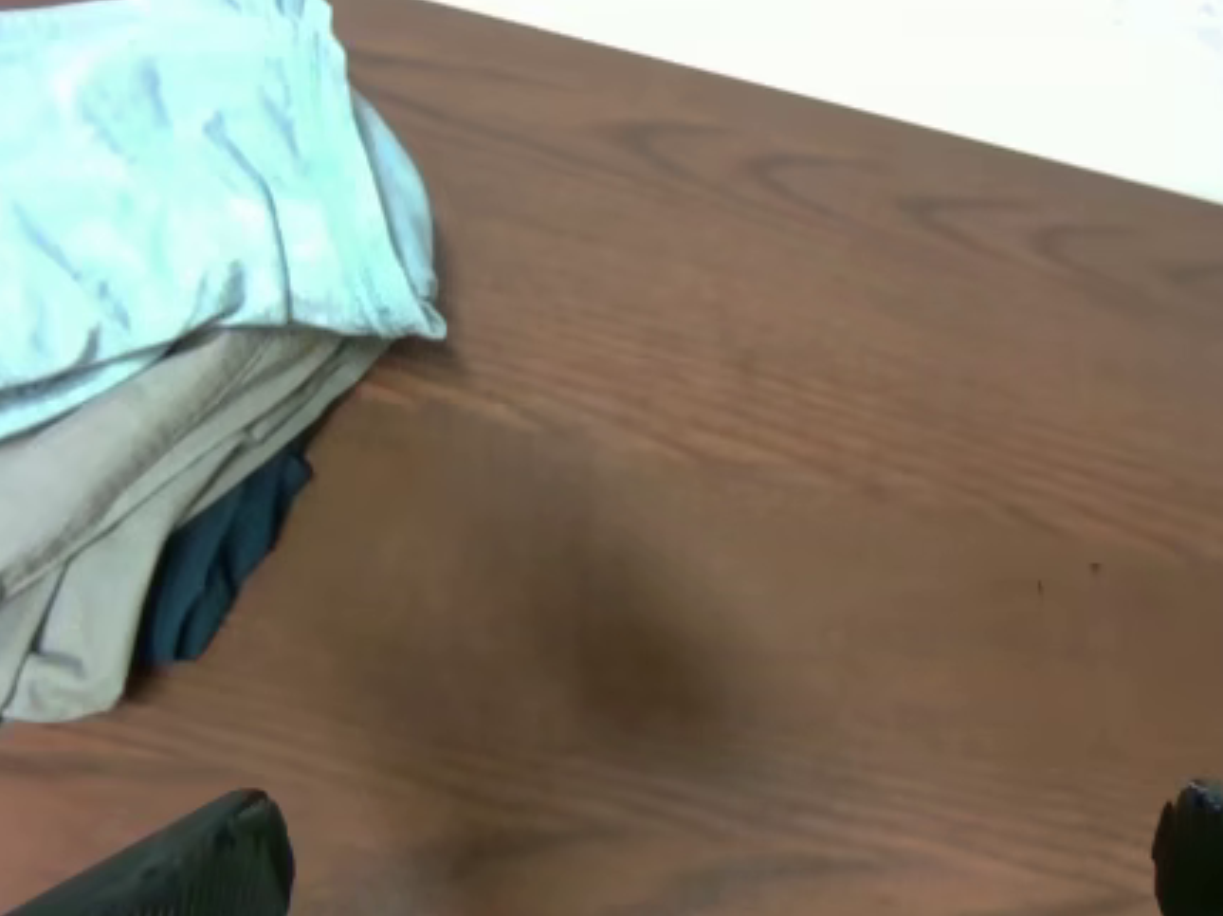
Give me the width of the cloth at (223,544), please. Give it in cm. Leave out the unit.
3.1
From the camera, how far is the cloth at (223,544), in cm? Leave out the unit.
36.1
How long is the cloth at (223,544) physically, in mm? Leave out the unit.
102
